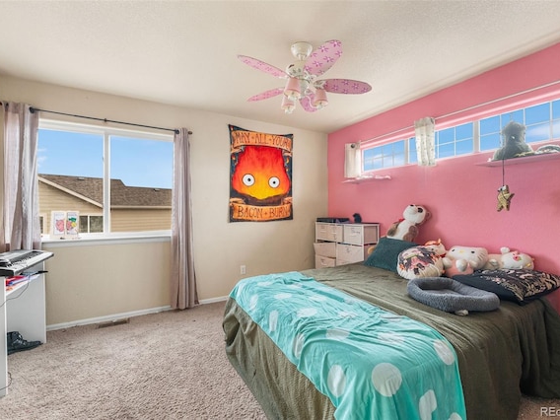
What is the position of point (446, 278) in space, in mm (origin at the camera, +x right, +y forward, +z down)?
(1311, 2058, 539)

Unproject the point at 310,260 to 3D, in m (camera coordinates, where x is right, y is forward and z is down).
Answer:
(0.50, 4.33, 0.83)

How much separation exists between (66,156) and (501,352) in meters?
4.13

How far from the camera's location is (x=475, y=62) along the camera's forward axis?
2263 mm

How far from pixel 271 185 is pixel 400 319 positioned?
281 centimetres

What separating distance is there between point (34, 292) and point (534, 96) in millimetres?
4664

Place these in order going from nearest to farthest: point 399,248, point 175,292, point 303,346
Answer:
1. point 303,346
2. point 399,248
3. point 175,292

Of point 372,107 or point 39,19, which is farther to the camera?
point 372,107

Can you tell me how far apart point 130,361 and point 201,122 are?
2696 millimetres

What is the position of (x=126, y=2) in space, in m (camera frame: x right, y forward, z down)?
(-0.95, 1.70, -1.29)

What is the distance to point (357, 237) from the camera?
343 centimetres

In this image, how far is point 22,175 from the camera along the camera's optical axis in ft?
8.61

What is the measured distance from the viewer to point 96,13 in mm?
1792

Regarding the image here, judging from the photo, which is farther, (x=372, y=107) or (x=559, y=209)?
(x=372, y=107)

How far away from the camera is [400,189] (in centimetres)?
323

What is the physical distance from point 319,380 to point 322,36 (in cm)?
216

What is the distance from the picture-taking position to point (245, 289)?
2.12 meters

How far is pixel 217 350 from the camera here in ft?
7.71

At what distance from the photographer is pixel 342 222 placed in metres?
3.82

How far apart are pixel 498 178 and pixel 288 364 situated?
2386mm

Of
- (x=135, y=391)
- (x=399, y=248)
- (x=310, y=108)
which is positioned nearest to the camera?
(x=135, y=391)

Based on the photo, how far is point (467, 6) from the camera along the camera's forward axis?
1645 mm
